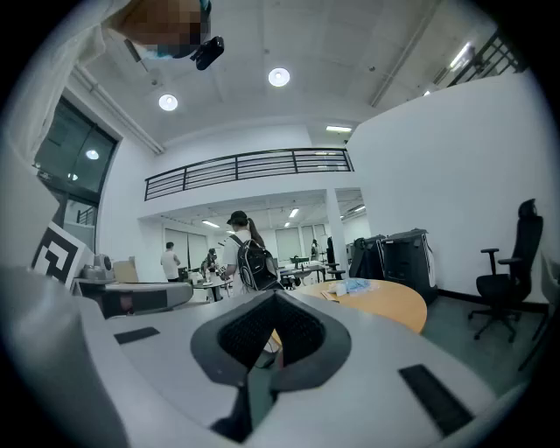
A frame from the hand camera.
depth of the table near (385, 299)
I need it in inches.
23.5 in
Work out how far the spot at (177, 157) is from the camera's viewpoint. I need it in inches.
121.3 in
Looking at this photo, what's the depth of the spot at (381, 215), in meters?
2.290 m
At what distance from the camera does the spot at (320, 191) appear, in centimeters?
290.5 cm
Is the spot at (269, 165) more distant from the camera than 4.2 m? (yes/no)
No
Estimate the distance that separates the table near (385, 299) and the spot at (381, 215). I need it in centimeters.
231.0 cm
